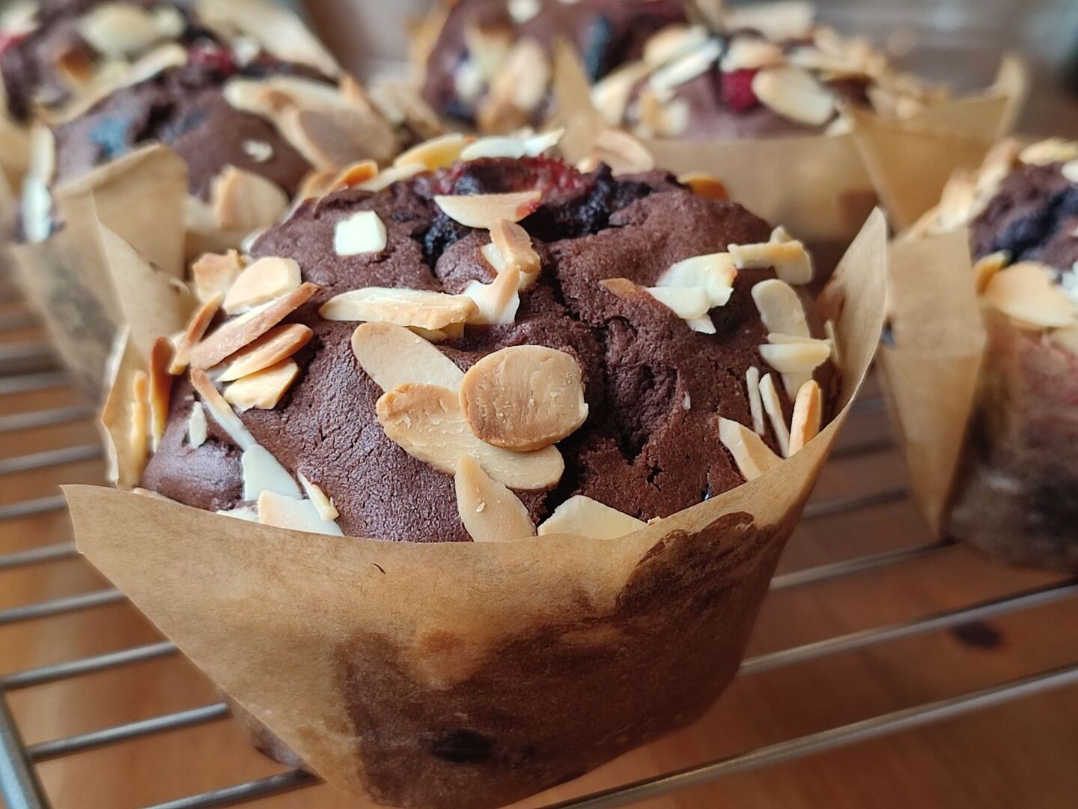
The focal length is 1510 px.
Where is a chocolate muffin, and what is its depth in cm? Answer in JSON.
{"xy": [492, 357], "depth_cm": 15.7}
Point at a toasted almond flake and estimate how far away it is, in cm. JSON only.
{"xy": [455, 439], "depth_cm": 15.5}
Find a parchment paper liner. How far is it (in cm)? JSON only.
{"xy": [818, 162], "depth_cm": 24.3}
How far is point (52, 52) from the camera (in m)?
0.26
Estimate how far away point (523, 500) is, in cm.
15.6
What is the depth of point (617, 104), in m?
0.27
